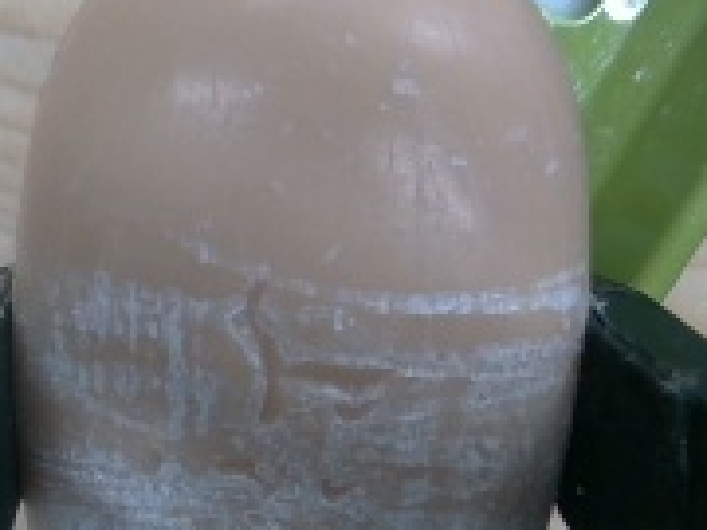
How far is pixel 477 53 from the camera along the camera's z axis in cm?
7.5

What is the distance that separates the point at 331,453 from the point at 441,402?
1.1cm

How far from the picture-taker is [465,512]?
0.262 ft

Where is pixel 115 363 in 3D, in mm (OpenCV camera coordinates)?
(-21, 9, 74)

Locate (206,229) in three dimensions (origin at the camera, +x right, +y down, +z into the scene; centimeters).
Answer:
(-1.2, -0.3, 6.9)

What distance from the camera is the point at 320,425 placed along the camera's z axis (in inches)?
2.92

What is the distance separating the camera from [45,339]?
0.076 meters

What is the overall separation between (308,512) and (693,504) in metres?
0.032

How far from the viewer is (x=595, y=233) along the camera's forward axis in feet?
0.532

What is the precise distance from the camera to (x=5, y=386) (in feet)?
0.266

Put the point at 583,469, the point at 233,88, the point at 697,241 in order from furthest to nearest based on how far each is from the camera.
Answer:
the point at 697,241 > the point at 583,469 > the point at 233,88

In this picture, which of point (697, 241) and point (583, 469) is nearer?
point (583, 469)

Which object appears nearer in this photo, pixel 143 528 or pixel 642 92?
pixel 143 528

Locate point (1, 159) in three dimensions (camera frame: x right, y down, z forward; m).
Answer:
(-0.066, -0.020, 0.155)

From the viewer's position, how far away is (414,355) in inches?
2.90

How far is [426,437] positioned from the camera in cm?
7.6

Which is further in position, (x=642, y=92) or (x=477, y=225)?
(x=642, y=92)

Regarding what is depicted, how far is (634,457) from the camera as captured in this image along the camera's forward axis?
81 mm

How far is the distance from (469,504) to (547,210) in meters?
0.028

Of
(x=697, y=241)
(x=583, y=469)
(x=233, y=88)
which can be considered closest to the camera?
(x=233, y=88)

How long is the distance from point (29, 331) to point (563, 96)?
0.054 metres

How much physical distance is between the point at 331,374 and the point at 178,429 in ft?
0.048

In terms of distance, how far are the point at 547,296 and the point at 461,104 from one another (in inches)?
0.76
